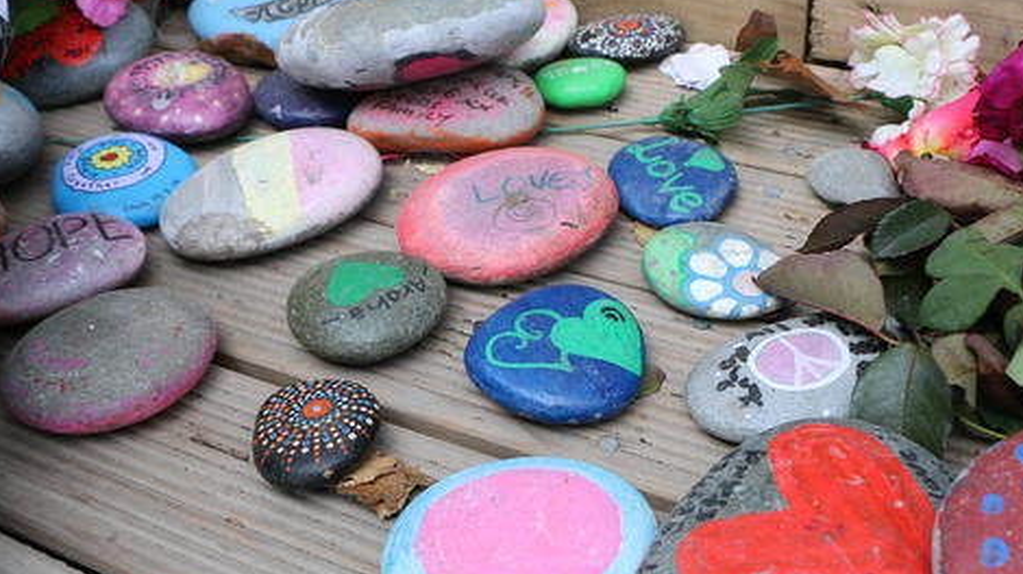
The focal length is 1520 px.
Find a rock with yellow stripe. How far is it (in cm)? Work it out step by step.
Position in the image: (270, 194)
Opposite edges: (162, 233), (377, 157)
Size in pixels = √((377 − 162)² + (233 − 157)²) = 228 px
Actual size ≈ 11.1 cm
Distance from the camera = focal length × actual size ÷ size in pixels = 1520 × 11.1 ÷ 228 = 74.0 cm
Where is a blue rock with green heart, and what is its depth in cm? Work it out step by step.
Position in the image: (560, 355)
Opposite edges: (466, 355), (643, 355)
Size in pixels = 643 − 466 = 177 px
Actual size ≈ 7.4 cm
Distance from the camera = focal length × actual size ÷ size in pixels = 1520 × 7.4 ÷ 177 = 63.5 cm
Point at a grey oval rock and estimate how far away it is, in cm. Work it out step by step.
Position in the image: (410, 33)
Opposite edges: (277, 59), (545, 7)
Size in pixels = √((545 − 277)² + (59 − 7)²) = 273 px
Actual size ≈ 13.9 cm
Distance from the camera = focal length × actual size ÷ size in pixels = 1520 × 13.9 ÷ 273 = 77.4 cm
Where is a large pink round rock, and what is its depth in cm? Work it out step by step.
Position in the image: (508, 214)
Opposite edges: (399, 235), (617, 194)
Size in pixels = √((617 − 399)² + (235 − 194)²) = 222 px
Actual size ≈ 10.4 cm
Distance from the camera = focal length × actual size ÷ size in pixels = 1520 × 10.4 ÷ 222 = 71.2 cm
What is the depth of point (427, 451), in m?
0.62
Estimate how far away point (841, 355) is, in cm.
62.0
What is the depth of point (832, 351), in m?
0.62
